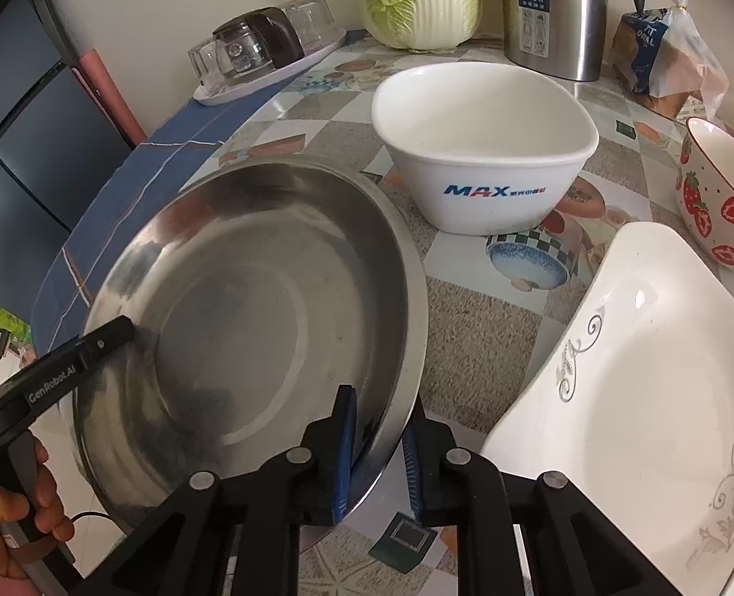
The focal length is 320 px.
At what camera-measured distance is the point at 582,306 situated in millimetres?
106

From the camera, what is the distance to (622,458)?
0.09 meters

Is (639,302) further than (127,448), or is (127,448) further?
(127,448)

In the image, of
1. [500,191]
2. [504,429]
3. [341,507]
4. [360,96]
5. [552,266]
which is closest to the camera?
[341,507]

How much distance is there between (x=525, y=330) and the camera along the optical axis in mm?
135

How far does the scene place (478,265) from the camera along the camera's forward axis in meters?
0.16

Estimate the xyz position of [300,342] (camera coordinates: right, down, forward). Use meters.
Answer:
(-0.033, 0.022, 0.155)

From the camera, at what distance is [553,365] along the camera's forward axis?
0.10 meters

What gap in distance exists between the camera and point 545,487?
5.9 cm

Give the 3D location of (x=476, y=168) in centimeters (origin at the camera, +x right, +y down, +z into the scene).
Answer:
(4.1, -5.0, 10.9)

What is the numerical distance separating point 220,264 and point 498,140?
204 mm

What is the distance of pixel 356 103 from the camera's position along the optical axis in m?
0.26

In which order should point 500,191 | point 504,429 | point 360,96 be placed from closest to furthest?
1. point 504,429
2. point 500,191
3. point 360,96

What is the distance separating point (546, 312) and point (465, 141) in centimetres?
13.3

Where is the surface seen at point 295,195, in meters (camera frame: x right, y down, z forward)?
(-0.044, -0.064, 0.187)

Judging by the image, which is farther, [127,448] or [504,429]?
[127,448]

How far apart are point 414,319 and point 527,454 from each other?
0.06 meters

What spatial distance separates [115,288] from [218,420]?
0.14 m

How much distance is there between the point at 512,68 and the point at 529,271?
12.8cm

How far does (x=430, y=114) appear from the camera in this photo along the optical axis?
0.18 metres

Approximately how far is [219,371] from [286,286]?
0.199 feet

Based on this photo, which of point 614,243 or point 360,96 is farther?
point 360,96

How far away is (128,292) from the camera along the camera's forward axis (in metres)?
0.19
